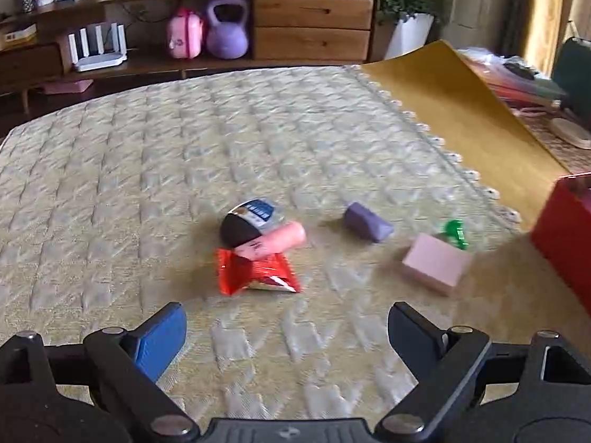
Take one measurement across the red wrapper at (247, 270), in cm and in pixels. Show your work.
Physical span ≈ 5.1 cm
Edge pixels: (217, 272), (291, 269)
Span in pixels = √((291 - 217)² + (272 - 269)²) = 74 px
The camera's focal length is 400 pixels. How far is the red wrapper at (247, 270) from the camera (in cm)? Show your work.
Distance = focal length · physical span / span in pixels = 400 · 5.1 / 74 = 27.6 cm
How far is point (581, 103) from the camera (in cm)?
51.7
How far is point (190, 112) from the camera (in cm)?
46.9
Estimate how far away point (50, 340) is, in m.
0.218
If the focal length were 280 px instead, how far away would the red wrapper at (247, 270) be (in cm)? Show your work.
Distance = focal length · physical span / span in pixels = 280 · 5.1 / 74 = 19.3 cm
